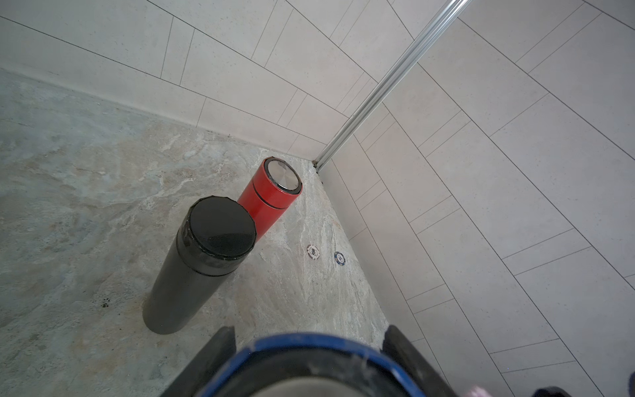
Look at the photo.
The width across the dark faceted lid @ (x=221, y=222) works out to 6.0cm.
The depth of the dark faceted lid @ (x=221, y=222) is 19.7cm.
